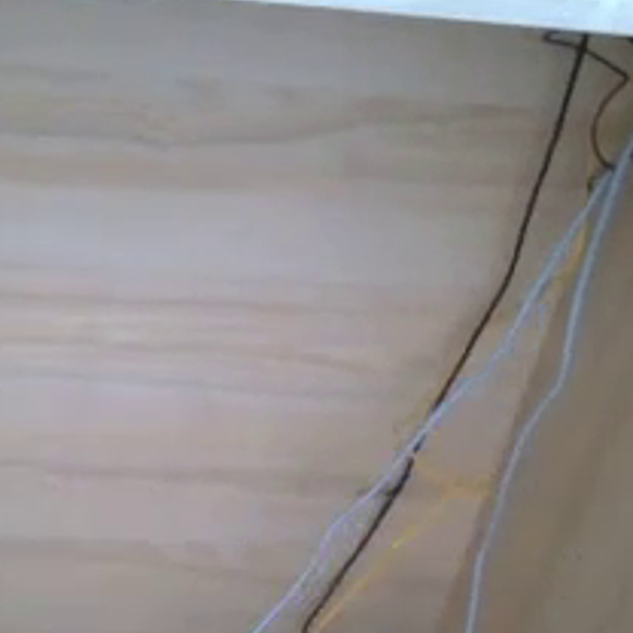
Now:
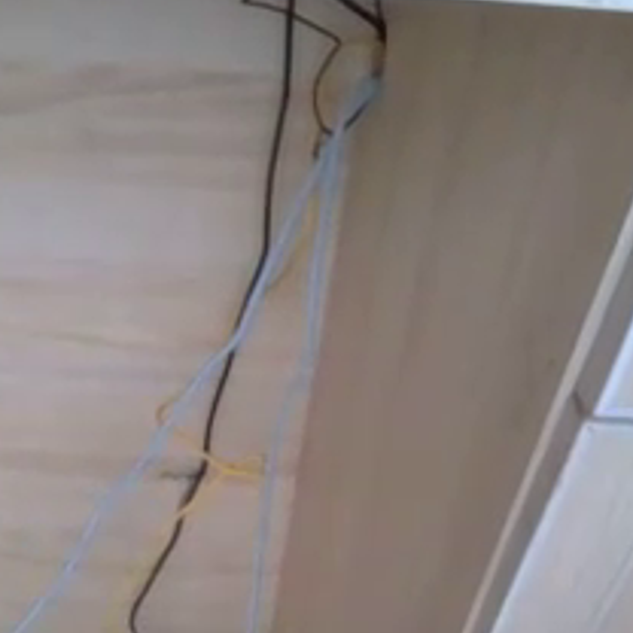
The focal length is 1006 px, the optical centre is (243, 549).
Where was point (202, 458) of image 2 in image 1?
[402, 475]
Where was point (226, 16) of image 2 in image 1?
[516, 52]
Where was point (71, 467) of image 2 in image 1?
[273, 483]
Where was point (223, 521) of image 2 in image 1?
[411, 536]
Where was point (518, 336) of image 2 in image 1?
out of view
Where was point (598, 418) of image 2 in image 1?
out of view
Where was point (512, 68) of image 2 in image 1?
out of view
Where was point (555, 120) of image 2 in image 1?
out of view
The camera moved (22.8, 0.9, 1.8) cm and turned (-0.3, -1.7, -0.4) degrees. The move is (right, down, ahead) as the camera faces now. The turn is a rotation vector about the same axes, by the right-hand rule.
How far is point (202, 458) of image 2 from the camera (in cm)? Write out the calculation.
Same point in image 1: (402, 475)
Lens distortion: small
Without the rotation = (402, 475) rotated by (0.3, 1.7, 0.4) degrees = (433, 471)
Parallax in x = 433 - 202 = 231 px
Pixels from centre = 433 - 243 = 190 px
Depth = (focal length * move right - pixels from centre * move ahead) / parallax = (1006 * 22.8 - 190 * 1.8) / 231 = (22936.8 - 342) / 231 = 22594.8 / 231 = 97.8 cm
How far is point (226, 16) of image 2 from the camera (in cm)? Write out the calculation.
Same point in image 1: (516, 52)
Lens distortion: too large to triangulate
Depth ≈ 67.6 cm
